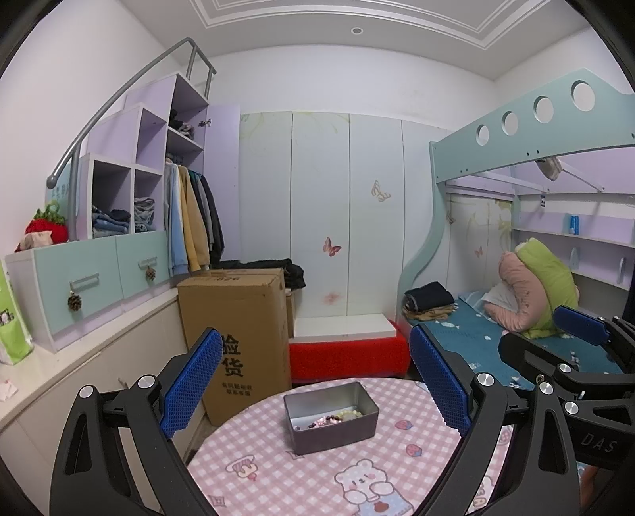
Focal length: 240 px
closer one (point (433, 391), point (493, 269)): point (433, 391)
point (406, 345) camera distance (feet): 4.6
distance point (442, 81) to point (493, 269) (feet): 5.6
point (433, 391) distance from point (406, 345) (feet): 4.9
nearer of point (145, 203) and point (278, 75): point (145, 203)
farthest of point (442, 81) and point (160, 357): point (442, 81)
